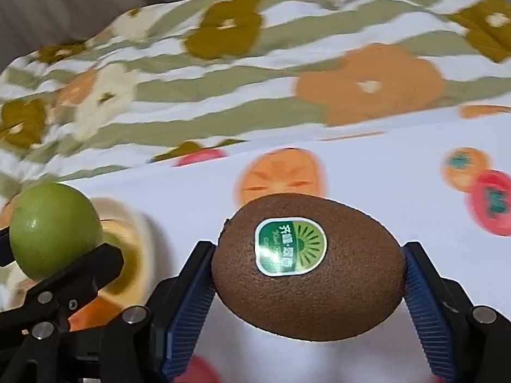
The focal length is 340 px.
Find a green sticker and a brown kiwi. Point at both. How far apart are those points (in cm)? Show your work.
Green sticker: at (290, 237), depth ≈ 9.4 cm
Brown kiwi: at (308, 268), depth ≈ 8.9 cm
Offset across the image ≈ 0.9 cm
Depth offset = 9.4 − 8.9 = 0.5 cm
Distance = √(offset across the image² + depth offset²) = √(0.9² + 0.5²) = 1.0 cm
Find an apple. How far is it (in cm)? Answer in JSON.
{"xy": [55, 230], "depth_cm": 11.9}
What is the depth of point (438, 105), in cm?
54.9
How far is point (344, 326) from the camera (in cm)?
9.1
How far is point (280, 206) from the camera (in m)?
0.104
